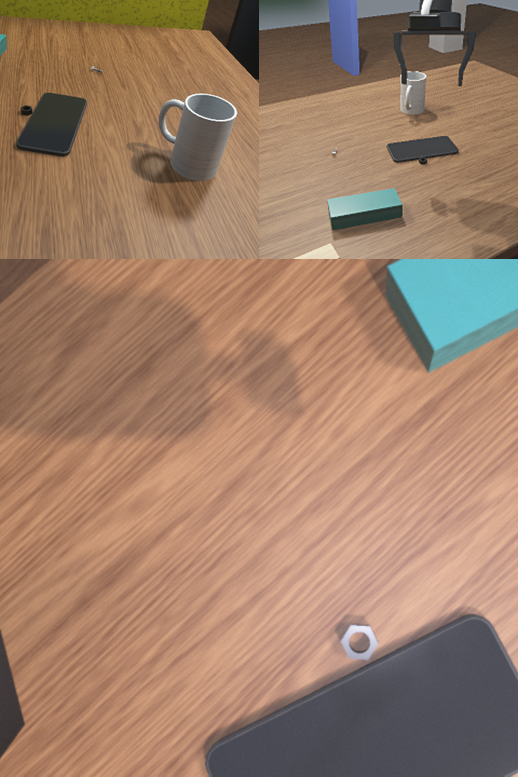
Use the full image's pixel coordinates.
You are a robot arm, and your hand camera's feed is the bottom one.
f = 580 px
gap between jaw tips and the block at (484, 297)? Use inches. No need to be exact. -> 9in
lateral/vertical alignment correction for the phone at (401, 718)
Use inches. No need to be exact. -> right by 2in, then down by 5in
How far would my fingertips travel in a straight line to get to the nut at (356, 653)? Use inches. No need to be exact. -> 7in
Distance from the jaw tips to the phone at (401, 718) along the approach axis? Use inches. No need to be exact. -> 5in
